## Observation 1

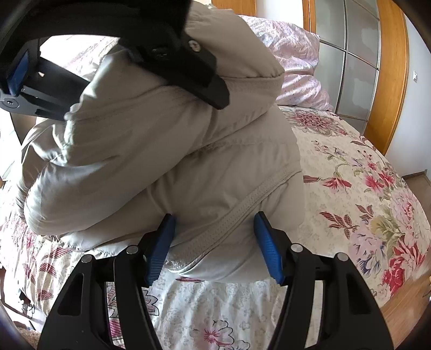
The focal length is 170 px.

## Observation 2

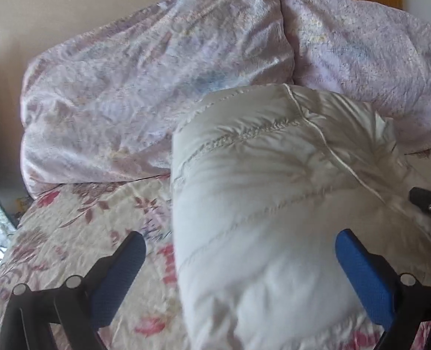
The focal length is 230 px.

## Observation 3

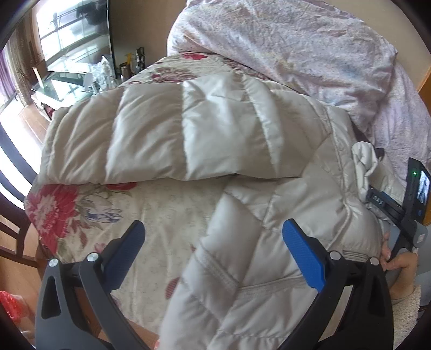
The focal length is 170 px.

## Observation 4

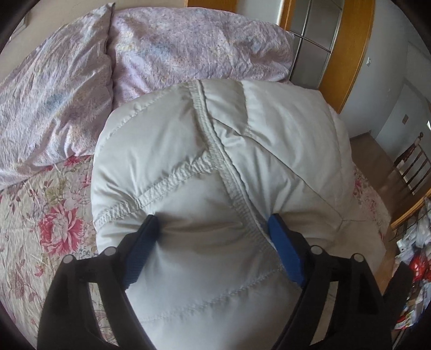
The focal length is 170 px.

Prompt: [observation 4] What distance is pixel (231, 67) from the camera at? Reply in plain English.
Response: Approximately 32.0 centimetres.

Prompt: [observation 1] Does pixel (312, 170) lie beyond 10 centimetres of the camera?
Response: Yes

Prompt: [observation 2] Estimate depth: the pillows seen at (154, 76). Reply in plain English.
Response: Around 34.9 centimetres.

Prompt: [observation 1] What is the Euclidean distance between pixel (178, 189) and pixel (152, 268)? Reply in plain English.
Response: My estimate is 5.1 centimetres.

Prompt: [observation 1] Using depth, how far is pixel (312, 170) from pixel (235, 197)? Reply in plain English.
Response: They're about 16.1 centimetres apart.

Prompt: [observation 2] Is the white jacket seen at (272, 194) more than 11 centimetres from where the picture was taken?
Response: Yes

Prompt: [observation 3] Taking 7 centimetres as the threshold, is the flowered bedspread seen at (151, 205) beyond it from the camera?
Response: Yes

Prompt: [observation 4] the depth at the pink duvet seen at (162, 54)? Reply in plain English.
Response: 26.2 centimetres from the camera.

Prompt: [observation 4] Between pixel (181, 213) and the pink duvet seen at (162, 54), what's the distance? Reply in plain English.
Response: My estimate is 32.8 centimetres.

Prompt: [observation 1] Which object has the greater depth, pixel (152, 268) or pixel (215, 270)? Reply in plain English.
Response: Pixel (215, 270) is further away.

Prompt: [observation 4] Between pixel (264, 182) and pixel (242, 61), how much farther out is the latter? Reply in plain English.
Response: That's about 20.8 centimetres.

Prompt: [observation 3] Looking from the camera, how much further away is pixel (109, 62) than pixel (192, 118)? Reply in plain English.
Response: Around 30.8 centimetres deeper.

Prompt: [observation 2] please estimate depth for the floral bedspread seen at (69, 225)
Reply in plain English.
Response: About 32.1 centimetres.

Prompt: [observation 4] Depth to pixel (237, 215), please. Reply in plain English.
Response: Estimated at 11.1 centimetres.

